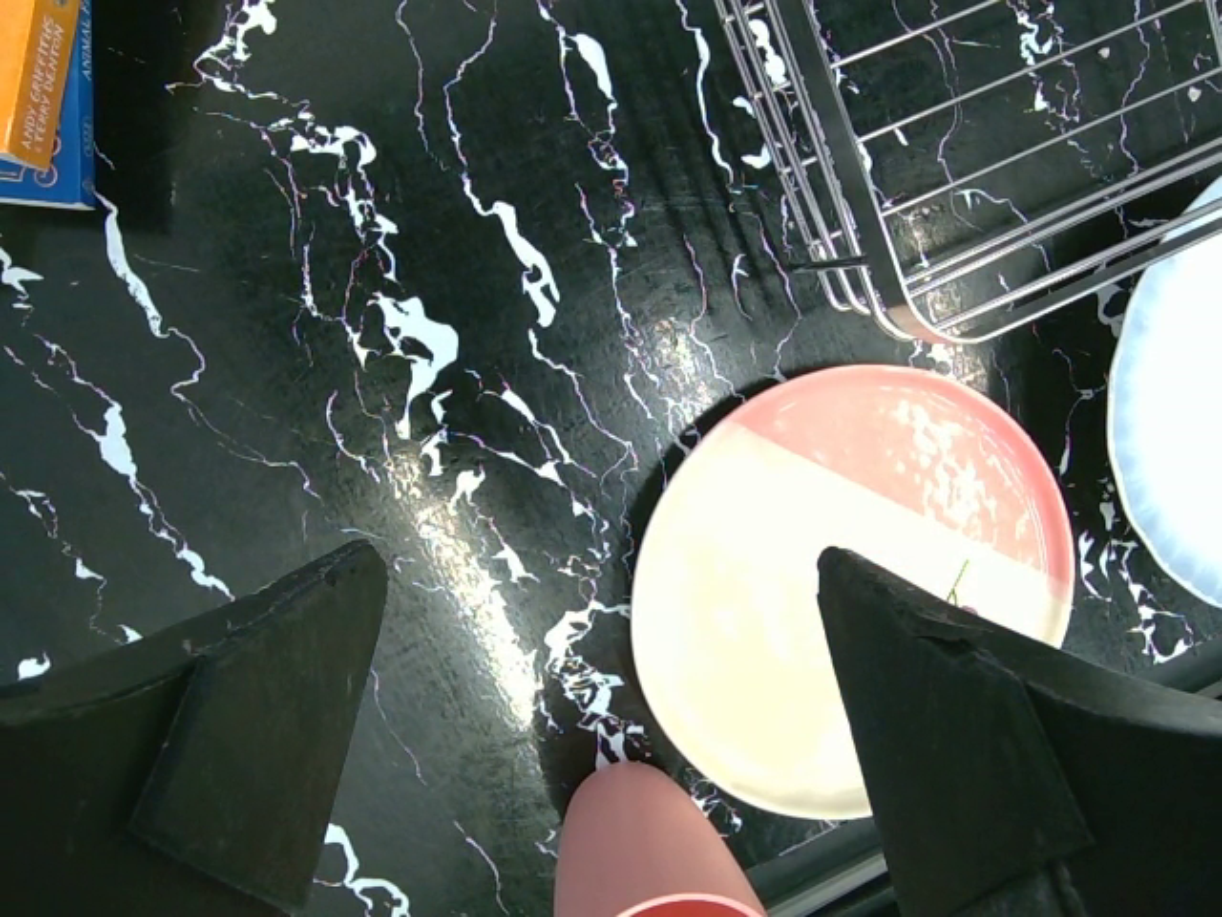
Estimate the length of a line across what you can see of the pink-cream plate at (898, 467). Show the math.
Physical span ≈ 20.5 cm
Opposite edges: (666, 730), (1014, 424)
Span in pixels = √((1014 − 666)² + (730 − 424)²) = 463 px
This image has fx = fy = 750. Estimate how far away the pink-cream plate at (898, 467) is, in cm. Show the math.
Distance = focal length × physical span ÷ span in pixels = 750 × 20.5 ÷ 463 = 33.2 cm
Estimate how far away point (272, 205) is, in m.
0.28
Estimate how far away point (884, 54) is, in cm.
31.0
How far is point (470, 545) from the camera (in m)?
0.32
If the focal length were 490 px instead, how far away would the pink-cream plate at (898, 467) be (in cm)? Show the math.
Distance = focal length × physical span ÷ span in pixels = 490 × 20.5 ÷ 463 = 21.7 cm
